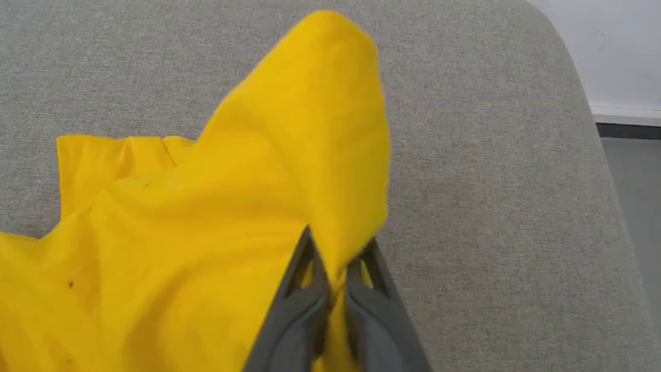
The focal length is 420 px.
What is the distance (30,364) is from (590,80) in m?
0.691

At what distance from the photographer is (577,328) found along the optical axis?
0.764 feet

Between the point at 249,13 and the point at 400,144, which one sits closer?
the point at 400,144

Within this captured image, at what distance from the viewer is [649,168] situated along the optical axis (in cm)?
67.4

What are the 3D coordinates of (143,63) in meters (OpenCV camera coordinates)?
(-0.127, -0.083, 0.285)

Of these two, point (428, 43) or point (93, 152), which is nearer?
point (93, 152)

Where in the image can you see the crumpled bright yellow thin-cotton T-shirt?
(153, 283)

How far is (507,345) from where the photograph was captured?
22.3cm

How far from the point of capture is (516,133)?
0.284 m

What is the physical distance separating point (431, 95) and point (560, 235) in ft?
0.406

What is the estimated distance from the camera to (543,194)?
265 mm

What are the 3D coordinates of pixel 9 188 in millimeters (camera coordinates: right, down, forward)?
(-181, 1, 236)

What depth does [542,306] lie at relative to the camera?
0.768ft

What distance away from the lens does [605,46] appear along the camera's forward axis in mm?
531

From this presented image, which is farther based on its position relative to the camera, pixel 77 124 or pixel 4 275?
pixel 77 124

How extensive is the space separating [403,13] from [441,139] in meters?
0.125

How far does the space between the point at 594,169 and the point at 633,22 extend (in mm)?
337

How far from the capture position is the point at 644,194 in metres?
0.655
